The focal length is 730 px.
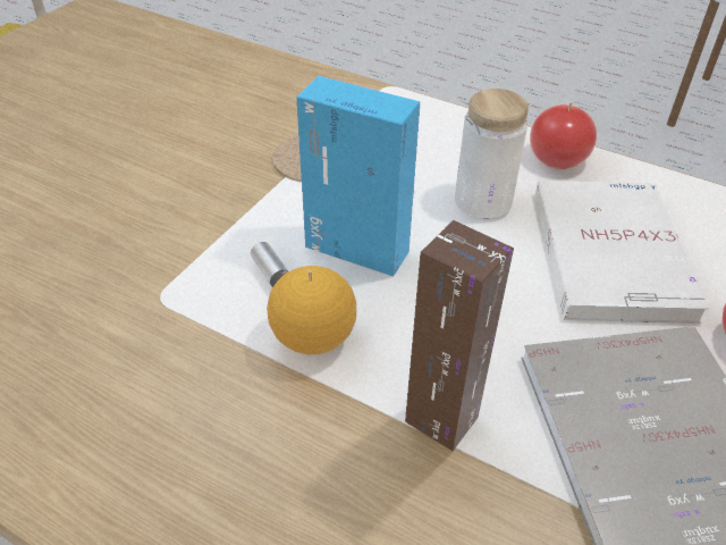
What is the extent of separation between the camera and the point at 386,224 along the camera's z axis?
650 millimetres

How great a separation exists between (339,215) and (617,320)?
0.881 feet

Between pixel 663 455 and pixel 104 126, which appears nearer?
pixel 663 455

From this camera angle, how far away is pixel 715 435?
550mm

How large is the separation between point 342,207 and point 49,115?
17.69 inches

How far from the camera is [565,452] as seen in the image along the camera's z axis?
1.788 feet

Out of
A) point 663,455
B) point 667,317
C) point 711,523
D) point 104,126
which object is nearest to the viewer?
point 711,523

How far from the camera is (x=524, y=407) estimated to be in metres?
0.59

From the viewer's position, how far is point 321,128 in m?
0.61

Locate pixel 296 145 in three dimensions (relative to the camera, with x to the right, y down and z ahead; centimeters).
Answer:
(-7.6, -14.6, 83.7)

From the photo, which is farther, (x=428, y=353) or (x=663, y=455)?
(x=663, y=455)

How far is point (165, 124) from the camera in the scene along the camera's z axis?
2.875ft

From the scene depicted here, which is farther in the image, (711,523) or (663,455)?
(663,455)

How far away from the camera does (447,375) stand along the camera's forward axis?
1.650ft

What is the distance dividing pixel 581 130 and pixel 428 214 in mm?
187

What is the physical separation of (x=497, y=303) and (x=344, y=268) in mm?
249

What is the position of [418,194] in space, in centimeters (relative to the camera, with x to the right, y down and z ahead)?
(5.9, -8.4, 78.2)

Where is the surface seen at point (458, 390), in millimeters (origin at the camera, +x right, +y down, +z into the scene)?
(67, 82, 505)

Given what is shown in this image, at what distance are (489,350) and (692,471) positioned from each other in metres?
0.18

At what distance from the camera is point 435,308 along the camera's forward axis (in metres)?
0.47

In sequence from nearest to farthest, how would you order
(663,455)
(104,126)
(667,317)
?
(663,455), (667,317), (104,126)

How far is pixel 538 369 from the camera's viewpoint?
0.59 metres

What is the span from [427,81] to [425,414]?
2.24 metres
